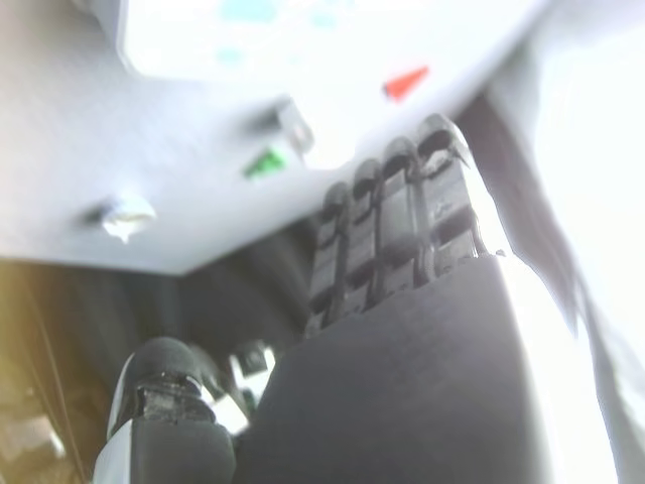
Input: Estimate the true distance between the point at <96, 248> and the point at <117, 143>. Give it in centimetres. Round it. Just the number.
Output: 20
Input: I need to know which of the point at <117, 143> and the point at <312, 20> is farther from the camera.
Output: point at <117, 143>
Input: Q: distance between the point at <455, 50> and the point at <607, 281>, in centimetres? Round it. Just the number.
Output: 43
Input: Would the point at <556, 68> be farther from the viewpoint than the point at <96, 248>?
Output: yep
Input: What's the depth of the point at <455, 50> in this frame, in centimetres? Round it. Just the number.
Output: 37
